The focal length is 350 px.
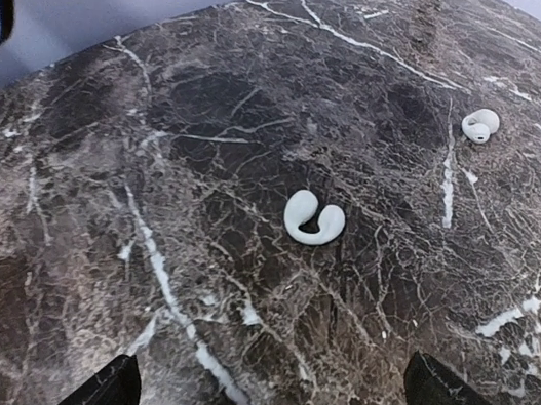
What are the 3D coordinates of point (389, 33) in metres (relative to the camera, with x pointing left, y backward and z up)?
(-0.112, -0.293, 0.159)

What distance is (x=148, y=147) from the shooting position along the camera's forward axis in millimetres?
213

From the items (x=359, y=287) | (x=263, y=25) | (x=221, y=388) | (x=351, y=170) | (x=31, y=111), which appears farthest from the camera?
(x=263, y=25)

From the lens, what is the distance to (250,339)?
5.22 inches

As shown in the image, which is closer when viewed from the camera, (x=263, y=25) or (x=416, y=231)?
(x=416, y=231)

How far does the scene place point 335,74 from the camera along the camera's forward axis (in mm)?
248

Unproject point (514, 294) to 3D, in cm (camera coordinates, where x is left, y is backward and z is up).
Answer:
(-11.0, -12.9, -4.2)

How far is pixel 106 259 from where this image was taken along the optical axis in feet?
0.530

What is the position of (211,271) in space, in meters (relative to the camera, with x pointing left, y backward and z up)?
(0.026, -0.154, -0.031)

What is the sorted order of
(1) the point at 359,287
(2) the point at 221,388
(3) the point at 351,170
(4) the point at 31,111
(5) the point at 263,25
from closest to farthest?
(2) the point at 221,388 < (1) the point at 359,287 < (3) the point at 351,170 < (4) the point at 31,111 < (5) the point at 263,25

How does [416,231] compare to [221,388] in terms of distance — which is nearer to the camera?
[221,388]

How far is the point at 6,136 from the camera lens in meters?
0.247

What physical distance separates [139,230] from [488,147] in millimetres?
209

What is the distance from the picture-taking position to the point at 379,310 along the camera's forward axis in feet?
0.443

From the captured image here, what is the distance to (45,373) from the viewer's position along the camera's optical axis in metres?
0.124

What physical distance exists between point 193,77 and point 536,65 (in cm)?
32.0

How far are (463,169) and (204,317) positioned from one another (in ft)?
0.515

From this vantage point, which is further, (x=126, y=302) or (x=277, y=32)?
(x=277, y=32)

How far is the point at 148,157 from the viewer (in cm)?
20.6

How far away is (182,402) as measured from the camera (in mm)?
117

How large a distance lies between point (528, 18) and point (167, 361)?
0.533 m

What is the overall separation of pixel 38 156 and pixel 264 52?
0.200 m

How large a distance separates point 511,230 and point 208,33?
0.309m
